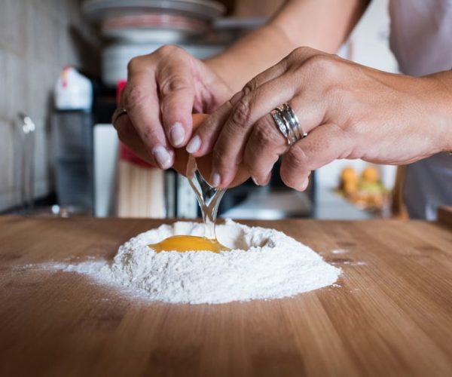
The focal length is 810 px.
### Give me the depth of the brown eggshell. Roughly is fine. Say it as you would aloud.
fifty-four centimetres

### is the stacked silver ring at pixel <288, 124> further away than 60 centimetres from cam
no

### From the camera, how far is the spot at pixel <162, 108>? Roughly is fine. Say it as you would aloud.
fifty-six centimetres

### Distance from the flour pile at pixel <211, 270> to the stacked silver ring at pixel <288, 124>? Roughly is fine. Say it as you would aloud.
ten centimetres

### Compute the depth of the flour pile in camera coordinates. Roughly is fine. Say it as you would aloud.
fifty centimetres

